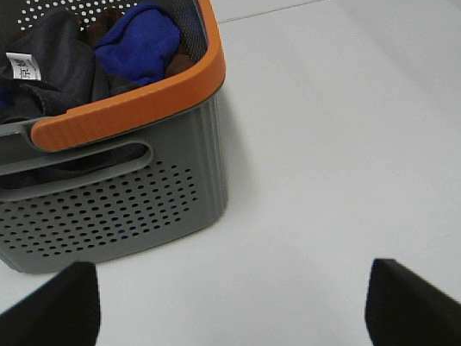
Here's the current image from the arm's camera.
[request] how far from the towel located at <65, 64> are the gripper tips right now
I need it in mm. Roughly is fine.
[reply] 447 mm in a straight line.
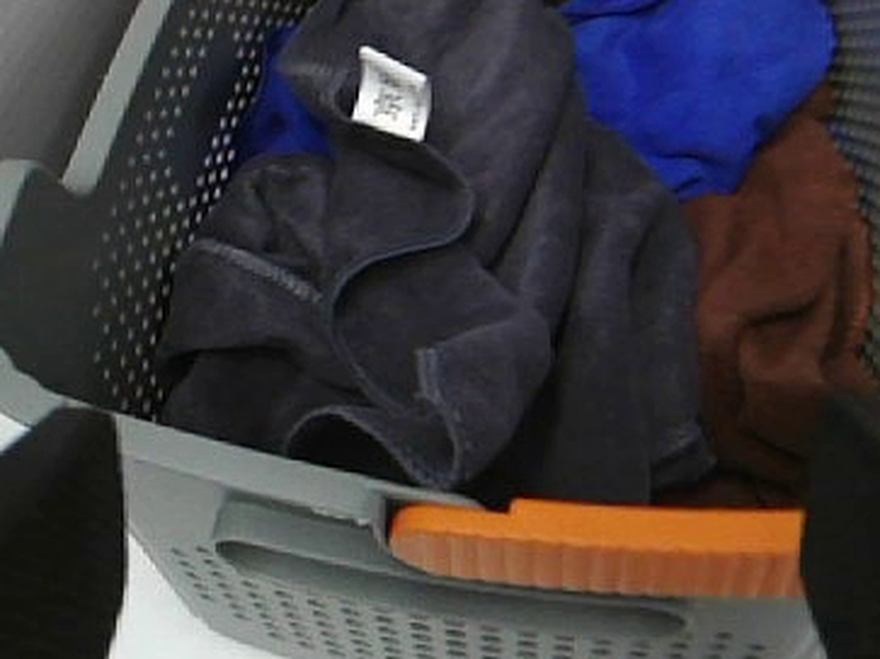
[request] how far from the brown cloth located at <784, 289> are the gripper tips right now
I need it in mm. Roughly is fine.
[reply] 309 mm in a straight line.
